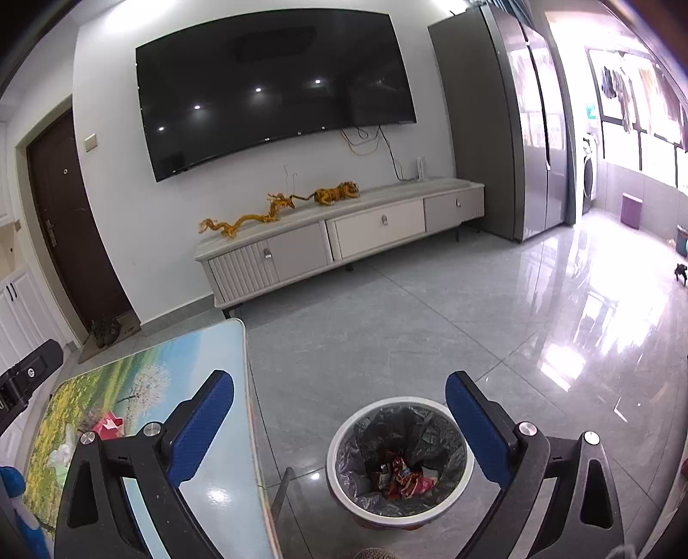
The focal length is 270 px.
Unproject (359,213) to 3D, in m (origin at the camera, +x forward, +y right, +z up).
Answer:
(1.283, 0.099, 0.435)

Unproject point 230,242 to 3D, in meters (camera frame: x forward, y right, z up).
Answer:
(1.122, -0.498, 0.264)

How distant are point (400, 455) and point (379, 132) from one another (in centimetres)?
165.0

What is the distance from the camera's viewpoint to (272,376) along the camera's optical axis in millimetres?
936

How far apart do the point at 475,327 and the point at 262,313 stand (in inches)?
39.34

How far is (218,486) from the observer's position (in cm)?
19.0

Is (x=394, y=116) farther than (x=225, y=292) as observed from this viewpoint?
Yes

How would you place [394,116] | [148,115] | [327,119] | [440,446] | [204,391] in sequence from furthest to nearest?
[394,116]
[327,119]
[148,115]
[440,446]
[204,391]

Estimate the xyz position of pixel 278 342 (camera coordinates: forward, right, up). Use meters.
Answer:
(1.095, -0.257, -0.182)

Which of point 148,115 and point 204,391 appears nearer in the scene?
point 204,391

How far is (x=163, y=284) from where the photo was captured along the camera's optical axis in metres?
1.304

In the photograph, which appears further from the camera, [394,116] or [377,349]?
[394,116]

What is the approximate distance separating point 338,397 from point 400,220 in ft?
3.317

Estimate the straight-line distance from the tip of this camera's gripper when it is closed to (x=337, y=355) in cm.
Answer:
86.6

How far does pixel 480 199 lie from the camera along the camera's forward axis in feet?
5.032

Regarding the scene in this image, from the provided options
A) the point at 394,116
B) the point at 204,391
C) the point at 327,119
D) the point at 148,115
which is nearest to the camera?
the point at 204,391

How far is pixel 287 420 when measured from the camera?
76.2cm

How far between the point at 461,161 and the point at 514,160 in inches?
18.89

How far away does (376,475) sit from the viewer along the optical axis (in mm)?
418

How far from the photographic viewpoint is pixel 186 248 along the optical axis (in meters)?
1.274

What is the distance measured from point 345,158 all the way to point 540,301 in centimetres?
130.3

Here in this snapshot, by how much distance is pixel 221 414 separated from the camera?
3.67 inches

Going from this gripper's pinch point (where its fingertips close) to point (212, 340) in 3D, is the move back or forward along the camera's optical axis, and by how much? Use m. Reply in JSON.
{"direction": "forward", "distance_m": 0.264}

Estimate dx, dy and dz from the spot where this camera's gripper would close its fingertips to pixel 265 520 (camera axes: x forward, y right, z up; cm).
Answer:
(3.1, -6.4, -15.1)

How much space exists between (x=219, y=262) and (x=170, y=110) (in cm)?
85.4

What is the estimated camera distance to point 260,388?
0.892m

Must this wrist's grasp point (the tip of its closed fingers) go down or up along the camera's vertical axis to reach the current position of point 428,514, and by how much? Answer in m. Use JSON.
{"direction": "down", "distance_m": 0.269}
